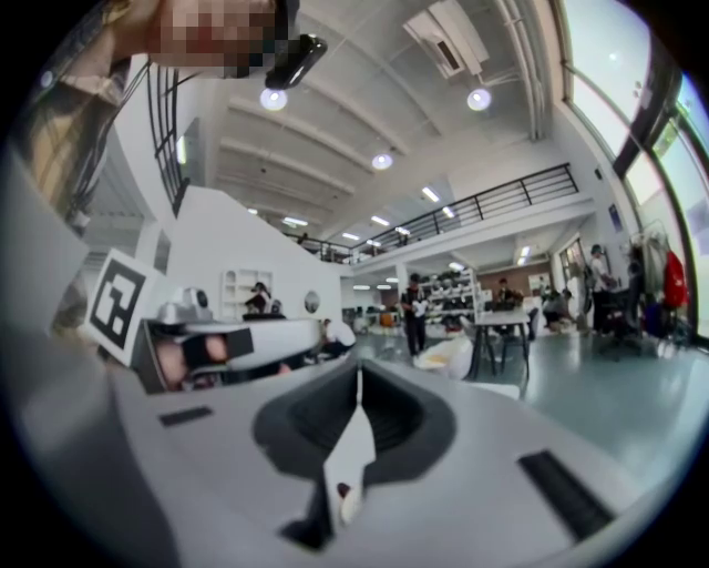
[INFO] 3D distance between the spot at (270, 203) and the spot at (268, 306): 6.7 meters
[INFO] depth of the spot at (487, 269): 6.6 meters
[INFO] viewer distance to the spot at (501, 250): 4.2 meters
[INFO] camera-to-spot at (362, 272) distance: 6.3 meters
